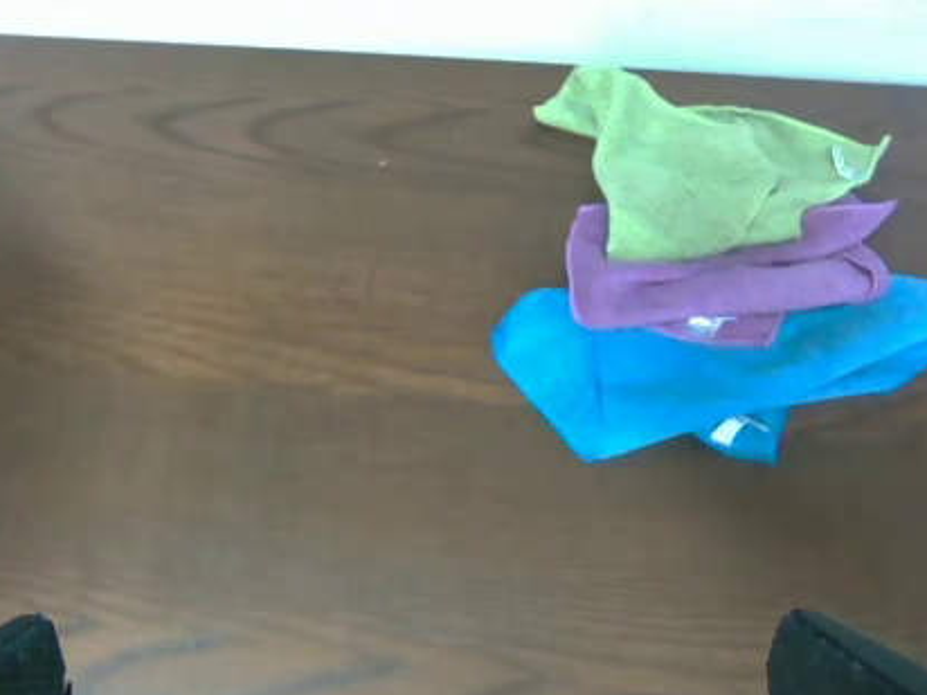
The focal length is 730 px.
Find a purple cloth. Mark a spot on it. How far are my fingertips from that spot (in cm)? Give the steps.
Where the fingertips would meet: at (403, 669), depth ~ 9.5 cm
Purple cloth: at (714, 300), depth ~ 49.0 cm
Ahead = object depth - fingertip depth = 49.0 - 9.5 = 39.5 cm
Right of the fingertips ~ 20.8 cm
Down from the fingertips ~ -10.3 cm
Total distance = sqrt(ahead**2 + right**2 + down**2) = sqrt(39.5**2 + 20.8**2 + (-10.3)**2) = 45.8 cm
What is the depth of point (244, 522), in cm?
49.1
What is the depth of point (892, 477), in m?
0.483
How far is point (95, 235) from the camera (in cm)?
59.9
